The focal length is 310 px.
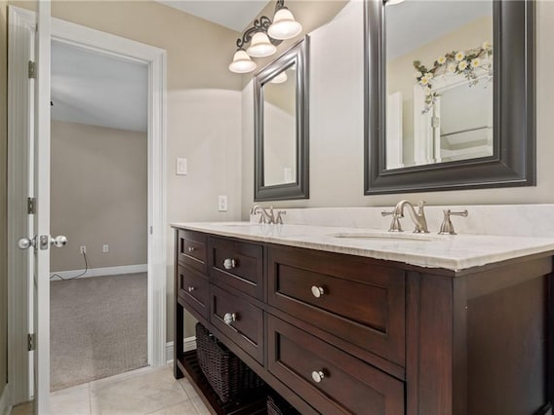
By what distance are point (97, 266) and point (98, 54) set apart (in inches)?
145

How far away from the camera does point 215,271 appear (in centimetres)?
141

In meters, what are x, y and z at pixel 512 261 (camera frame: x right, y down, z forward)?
(0.49, 0.11, 0.64)

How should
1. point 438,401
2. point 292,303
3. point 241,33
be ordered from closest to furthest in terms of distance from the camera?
point 438,401
point 292,303
point 241,33

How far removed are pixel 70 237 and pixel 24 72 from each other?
3465mm

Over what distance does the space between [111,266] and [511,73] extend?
530 centimetres

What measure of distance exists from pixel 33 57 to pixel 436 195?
83.9 inches

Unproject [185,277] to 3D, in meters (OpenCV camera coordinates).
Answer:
(-0.51, 0.39, 1.77)

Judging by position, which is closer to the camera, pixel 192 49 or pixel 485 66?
pixel 485 66

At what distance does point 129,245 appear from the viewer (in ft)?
16.6

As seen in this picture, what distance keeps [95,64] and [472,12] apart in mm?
2971

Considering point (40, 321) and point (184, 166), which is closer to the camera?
point (40, 321)

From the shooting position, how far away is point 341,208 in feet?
4.88

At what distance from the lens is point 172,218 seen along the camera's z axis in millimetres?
2181

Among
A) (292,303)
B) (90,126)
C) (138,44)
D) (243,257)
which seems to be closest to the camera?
(292,303)

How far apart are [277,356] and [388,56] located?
4.12 ft

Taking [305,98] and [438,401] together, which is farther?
[305,98]

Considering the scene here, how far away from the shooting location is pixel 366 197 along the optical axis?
55.9 inches

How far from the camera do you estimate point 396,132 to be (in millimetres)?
1304

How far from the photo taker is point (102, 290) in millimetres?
3930

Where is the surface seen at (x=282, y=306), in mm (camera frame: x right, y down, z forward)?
(17, 302, 954)

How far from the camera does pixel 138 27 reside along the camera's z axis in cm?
208

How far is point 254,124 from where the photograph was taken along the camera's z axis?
2298 mm
